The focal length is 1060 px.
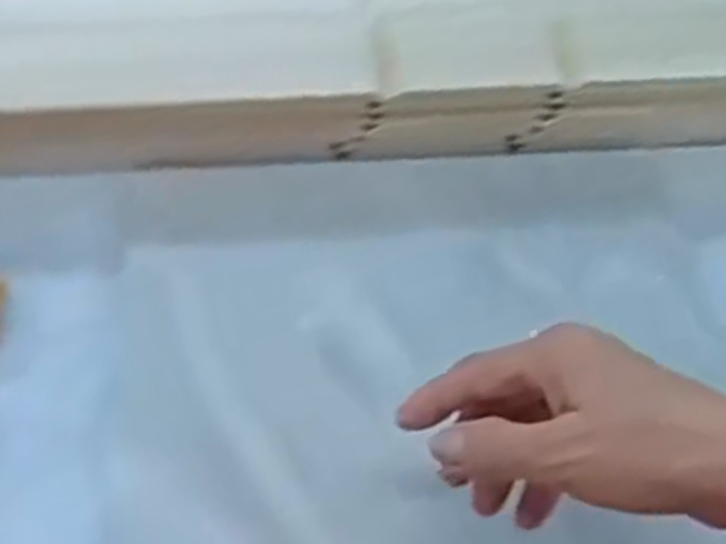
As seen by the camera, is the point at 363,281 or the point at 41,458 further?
the point at 363,281

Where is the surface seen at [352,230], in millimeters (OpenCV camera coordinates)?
(-7, -23, 565)

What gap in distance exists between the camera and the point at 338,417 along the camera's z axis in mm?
515

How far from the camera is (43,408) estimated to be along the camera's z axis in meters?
0.507

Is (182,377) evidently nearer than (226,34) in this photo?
Yes

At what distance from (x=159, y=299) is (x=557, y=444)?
24.3cm

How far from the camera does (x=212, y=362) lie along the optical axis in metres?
0.527

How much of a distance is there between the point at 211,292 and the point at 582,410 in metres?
0.232

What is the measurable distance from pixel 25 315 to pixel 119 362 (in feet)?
0.187

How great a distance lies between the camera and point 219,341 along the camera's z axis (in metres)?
0.532

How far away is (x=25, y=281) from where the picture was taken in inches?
21.58

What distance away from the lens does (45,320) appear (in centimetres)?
53.4

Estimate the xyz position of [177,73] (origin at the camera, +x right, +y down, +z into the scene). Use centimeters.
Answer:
(-10.7, -11.4, 59.2)

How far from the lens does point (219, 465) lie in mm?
502

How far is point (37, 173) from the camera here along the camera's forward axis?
0.588 meters

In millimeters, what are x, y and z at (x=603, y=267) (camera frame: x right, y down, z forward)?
(125, -4, 570)

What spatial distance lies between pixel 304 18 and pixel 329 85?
41mm

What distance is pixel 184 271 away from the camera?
0.553 meters

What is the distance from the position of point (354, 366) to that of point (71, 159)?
205mm

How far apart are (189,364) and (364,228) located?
0.385 ft
